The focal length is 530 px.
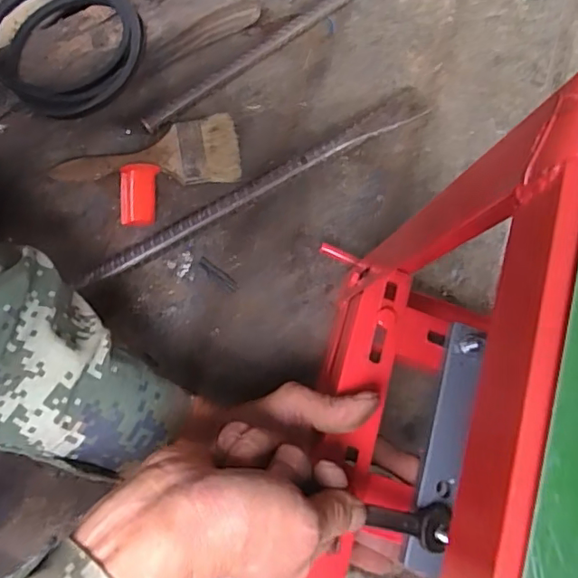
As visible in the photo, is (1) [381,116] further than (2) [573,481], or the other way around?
(1) [381,116]

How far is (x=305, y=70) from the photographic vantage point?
0.565 metres

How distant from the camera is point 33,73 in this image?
472 mm

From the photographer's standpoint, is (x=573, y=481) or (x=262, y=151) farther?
(x=262, y=151)

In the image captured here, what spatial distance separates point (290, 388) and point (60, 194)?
306 millimetres

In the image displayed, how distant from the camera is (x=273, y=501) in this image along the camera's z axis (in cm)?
28.1

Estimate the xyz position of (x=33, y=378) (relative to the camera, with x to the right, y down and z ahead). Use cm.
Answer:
(-15.6, 5.4, 32.2)

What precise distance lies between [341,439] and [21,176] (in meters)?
0.389

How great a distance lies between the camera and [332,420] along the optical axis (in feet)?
1.233

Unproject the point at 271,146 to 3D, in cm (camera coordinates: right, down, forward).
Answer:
(-1.9, -15.0, 54.4)

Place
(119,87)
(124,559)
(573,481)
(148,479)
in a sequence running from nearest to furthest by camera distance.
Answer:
(573,481) < (124,559) < (148,479) < (119,87)

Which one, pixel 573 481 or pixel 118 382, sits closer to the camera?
pixel 573 481

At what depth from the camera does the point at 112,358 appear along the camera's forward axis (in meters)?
0.354

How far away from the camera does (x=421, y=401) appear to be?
1.699 feet

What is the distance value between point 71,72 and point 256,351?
0.320 m

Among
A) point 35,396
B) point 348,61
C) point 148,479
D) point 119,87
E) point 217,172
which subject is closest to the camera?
point 148,479

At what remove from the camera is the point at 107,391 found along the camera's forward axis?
0.347 meters

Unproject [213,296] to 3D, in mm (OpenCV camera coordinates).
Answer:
(-73, 5, 514)

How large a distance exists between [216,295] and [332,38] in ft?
1.034

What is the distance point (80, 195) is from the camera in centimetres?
51.4

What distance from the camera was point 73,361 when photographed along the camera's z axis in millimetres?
329

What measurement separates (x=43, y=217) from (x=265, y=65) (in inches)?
11.21

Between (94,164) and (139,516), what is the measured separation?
0.362m
